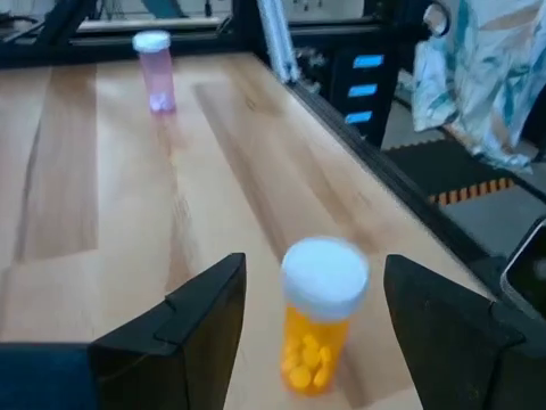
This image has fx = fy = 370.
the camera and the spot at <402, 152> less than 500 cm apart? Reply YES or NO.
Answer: YES.
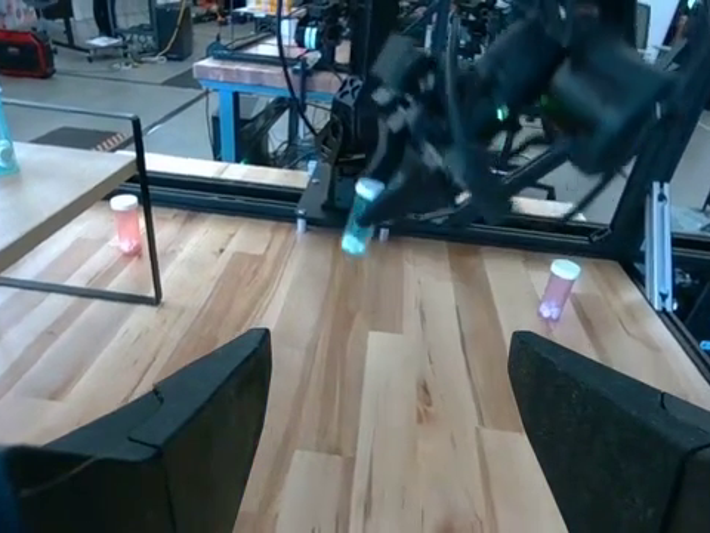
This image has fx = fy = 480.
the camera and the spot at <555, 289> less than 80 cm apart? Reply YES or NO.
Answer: YES.
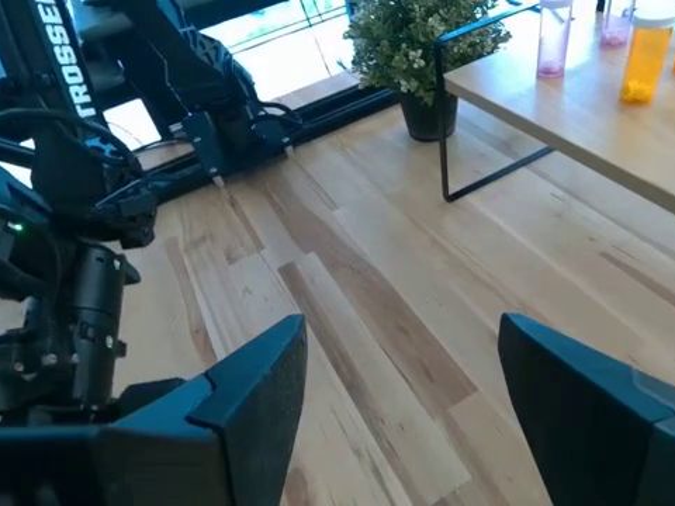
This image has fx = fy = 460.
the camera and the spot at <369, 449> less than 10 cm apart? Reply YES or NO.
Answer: NO.
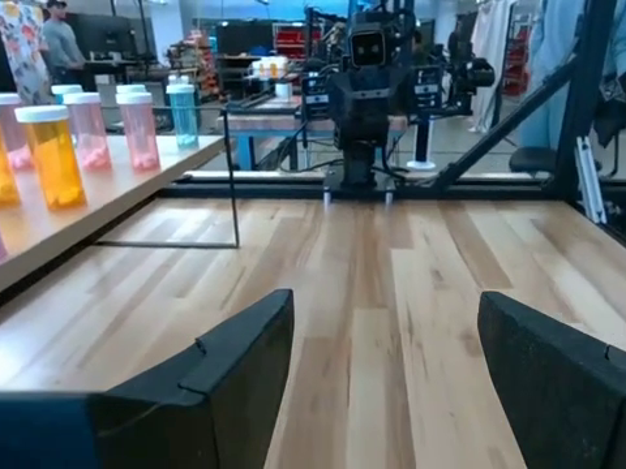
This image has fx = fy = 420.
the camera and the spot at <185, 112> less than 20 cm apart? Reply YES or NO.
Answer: NO.
